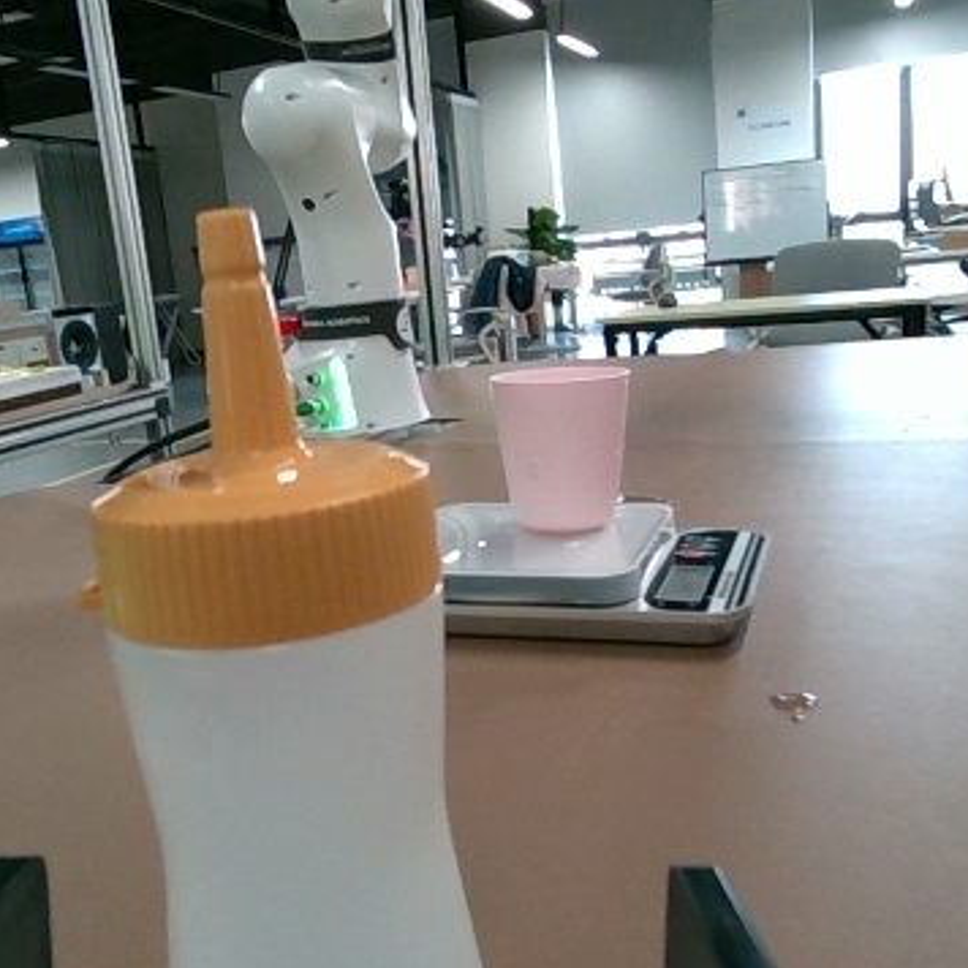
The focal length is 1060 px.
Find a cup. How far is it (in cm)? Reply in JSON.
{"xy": [558, 414], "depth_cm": 54.4}
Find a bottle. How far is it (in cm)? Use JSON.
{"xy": [270, 566], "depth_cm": 14.2}
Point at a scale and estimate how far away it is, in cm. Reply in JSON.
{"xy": [632, 580], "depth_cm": 50.5}
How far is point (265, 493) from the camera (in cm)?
14.6
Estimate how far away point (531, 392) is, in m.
0.545
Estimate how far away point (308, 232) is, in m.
1.121
